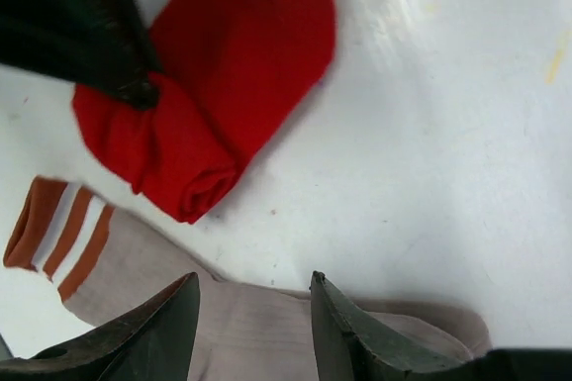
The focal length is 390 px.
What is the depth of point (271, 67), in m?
0.181
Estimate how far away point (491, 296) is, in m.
0.188
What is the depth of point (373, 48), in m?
0.173
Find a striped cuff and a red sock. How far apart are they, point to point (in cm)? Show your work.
Striped cuff: at (57, 239), depth ≈ 23.9 cm
Red sock: at (240, 59), depth ≈ 18.3 cm
Offset across the image ≈ 14.5 cm
Depth offset = 23.9 - 18.3 = 5.6 cm
Total distance = sqrt(offset across the image^2 + depth offset^2) = sqrt(14.5^2 + 5.6^2) = 15.5 cm
